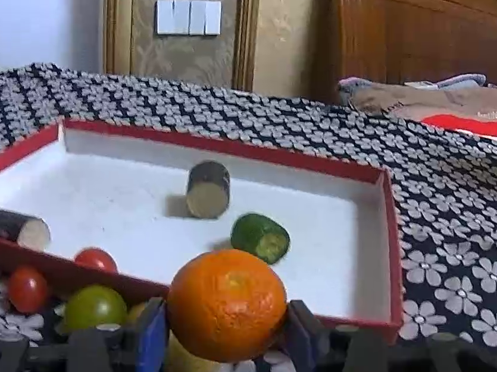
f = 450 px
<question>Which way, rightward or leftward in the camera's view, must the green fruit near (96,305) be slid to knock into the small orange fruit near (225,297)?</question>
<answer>Rightward.</answer>
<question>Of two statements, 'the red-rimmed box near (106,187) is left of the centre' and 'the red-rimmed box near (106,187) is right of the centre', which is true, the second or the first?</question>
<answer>The first.</answer>
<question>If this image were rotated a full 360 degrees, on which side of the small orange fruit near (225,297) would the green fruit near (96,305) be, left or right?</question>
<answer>Left.</answer>
